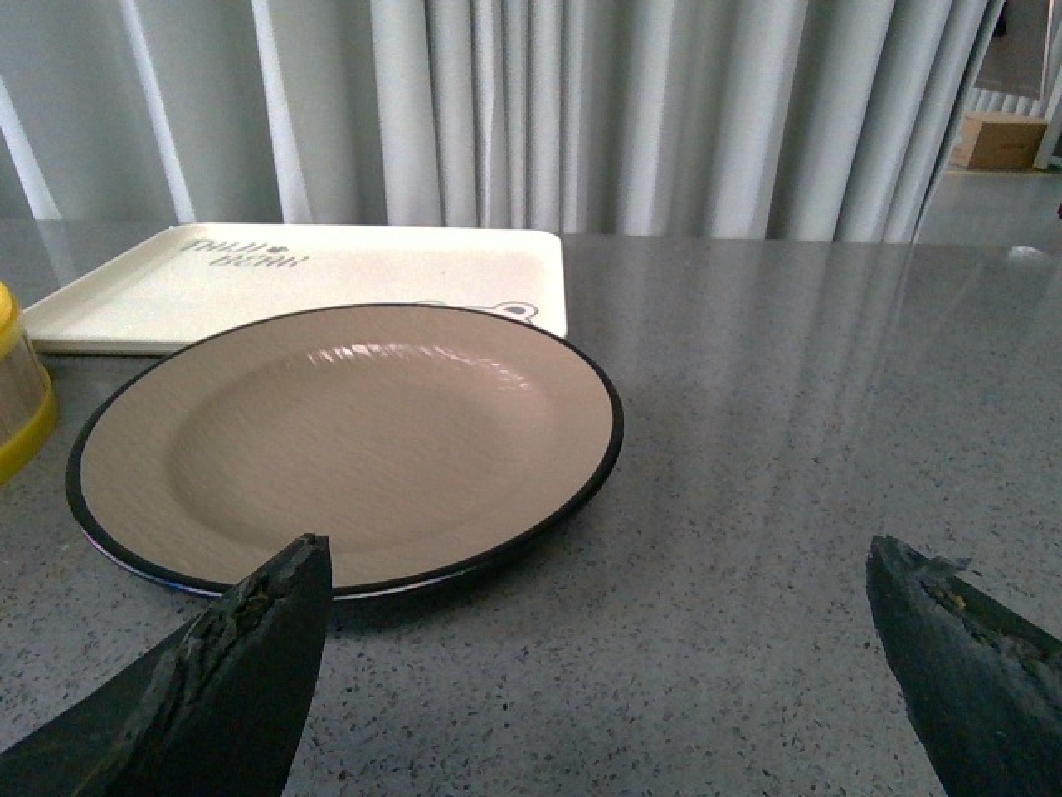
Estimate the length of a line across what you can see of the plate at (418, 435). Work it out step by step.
Real size ≈ 21.1 cm
Edges: (73, 451), (618, 451)
Size in pixels = 618 - 73 = 545 px
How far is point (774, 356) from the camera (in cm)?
45.9
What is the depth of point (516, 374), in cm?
34.2
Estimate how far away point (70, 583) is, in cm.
26.4
